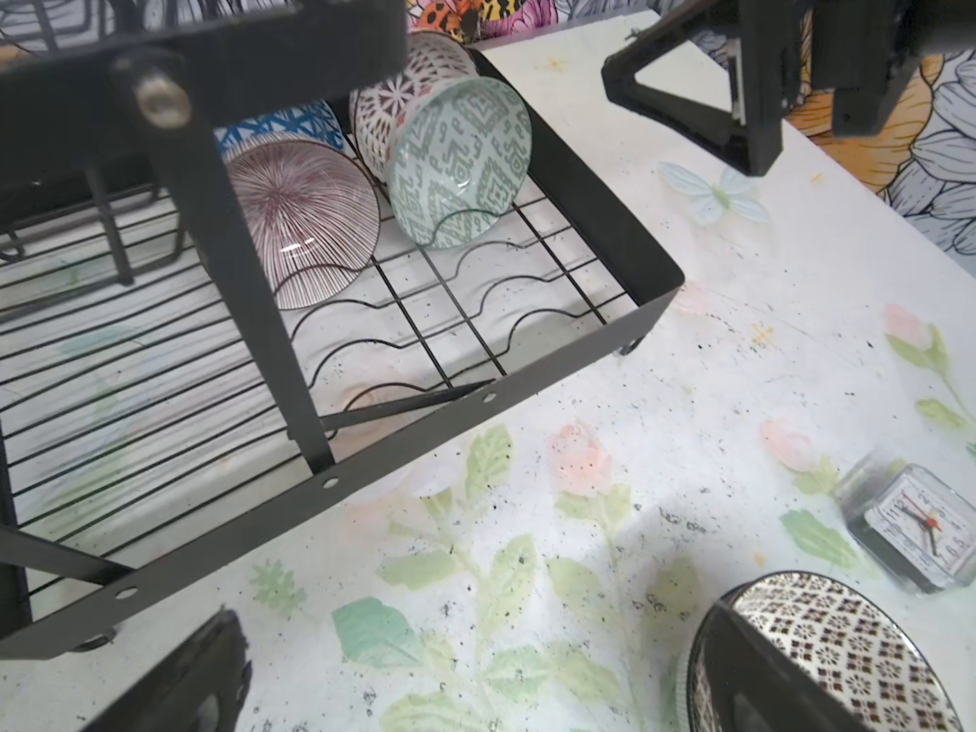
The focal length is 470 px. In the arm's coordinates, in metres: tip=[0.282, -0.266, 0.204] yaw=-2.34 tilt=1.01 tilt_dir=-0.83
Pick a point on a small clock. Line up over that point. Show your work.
Small clock: pixel (922, 531)
Going straight down, the gripper lands at: (436, 665)
Gap right in the image ≈ 0.304 m
Gap up in the image ≈ 0.066 m
Image right, in the arm's axes = (cos(yaw), sin(yaw)) = (cos(-2.34), sin(-2.34)) = (-0.696, -0.718)
Image up, in the arm's axes = (-sin(yaw), cos(yaw)) = (0.718, -0.696)
Move = gap right × image right + gap up × image up = 0.304 × (-0.696, -0.718) + 0.066 × (0.718, -0.696) = (-0.164, -0.264) m
New position = tip + move = (0.282, -0.266) + (-0.164, -0.264) = (0.118, -0.530) m
Length of the move = √((-0.164)² + (-0.264)²) = 0.311 m
Lined up before the move (within 0.02 m)? 0.311 ≥ 0.02, so no
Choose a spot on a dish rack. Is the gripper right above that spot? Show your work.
Dish rack: pixel (143, 417)
Going straight down, the gripper lands at: (436, 665)
Gap right in the image ≈ -0.190 m
Gap up in the image ≈ 0.125 m
Image right, in the arm's axes = (cos(yaw), sin(yaw)) = (cos(-2.34), sin(-2.34)) = (-0.696, -0.718)
Image up, in the arm's axes = (-sin(yaw), cos(yaw)) = (0.718, -0.696)
Move = gap right × image right + gap up × image up = -0.190 × (-0.696, -0.718) + 0.125 × (0.718, -0.696) = (0.222, 0.049) m
New position = tip + move = (0.282, -0.266) + (0.222, 0.049) = (0.504, -0.217) m
Length of the move = √(0.222² + 0.049²) = 0.227 m
Lined up (within 0.02 m)? 0.227 ≥ 0.02, so no
